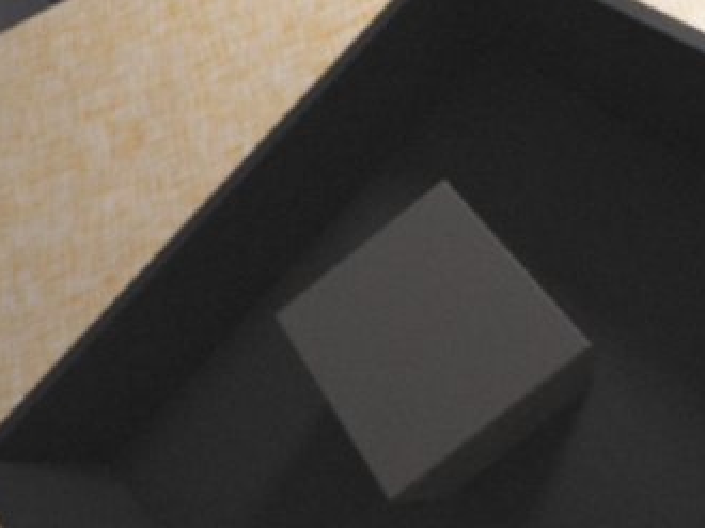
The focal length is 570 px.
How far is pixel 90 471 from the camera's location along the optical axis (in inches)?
8.81

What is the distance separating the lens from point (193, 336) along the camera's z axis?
0.22m

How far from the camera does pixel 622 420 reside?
0.544ft

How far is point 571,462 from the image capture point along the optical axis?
0.550 ft

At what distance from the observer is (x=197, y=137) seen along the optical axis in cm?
28.6

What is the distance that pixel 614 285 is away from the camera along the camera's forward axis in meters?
0.18

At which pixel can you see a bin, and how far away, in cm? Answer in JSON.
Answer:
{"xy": [680, 492], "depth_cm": 15.3}

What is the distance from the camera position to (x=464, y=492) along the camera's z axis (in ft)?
0.58

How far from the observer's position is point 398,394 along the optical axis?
0.449 ft

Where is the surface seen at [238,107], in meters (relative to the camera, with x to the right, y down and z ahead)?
(-0.050, -0.071, 0.283)

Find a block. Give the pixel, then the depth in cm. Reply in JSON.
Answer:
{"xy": [436, 349], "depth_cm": 13.7}
